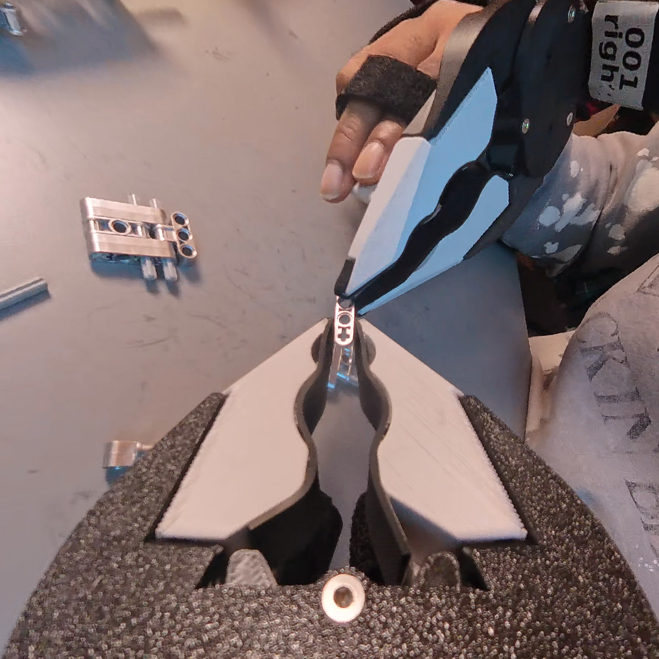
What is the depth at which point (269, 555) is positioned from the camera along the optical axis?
66mm

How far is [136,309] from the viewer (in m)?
0.153

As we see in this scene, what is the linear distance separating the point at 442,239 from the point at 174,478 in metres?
0.141

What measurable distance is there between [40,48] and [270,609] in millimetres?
239

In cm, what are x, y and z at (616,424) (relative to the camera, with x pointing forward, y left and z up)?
(23.6, -19.9, -6.6)

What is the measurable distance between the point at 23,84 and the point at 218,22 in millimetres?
148

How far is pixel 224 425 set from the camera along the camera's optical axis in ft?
0.284

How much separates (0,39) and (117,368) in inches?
5.86

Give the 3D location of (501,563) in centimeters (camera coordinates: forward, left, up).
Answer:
(5.5, -2.8, -3.8)

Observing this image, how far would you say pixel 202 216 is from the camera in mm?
191

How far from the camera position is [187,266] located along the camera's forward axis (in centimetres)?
17.3

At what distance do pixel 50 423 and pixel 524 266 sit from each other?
0.532m

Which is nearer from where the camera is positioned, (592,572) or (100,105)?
(592,572)

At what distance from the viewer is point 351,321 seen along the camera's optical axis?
0.148m

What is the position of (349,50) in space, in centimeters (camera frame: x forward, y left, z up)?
(36.4, -2.3, 25.2)

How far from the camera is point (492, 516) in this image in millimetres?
62

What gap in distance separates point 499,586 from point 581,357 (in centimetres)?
29.1

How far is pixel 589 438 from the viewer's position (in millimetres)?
237

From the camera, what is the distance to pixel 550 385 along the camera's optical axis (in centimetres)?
29.7
